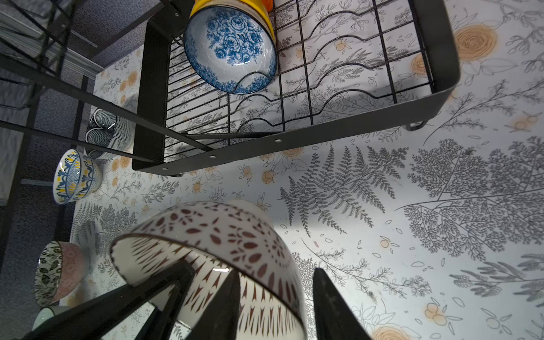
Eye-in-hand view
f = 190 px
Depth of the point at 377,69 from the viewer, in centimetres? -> 23.7 cm
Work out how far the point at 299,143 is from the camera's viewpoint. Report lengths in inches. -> 8.8 in
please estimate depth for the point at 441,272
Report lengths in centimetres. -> 18.3 cm
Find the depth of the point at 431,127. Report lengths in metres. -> 0.206 m
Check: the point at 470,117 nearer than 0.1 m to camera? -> nope
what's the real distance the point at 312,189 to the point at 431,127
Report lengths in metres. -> 0.143 m
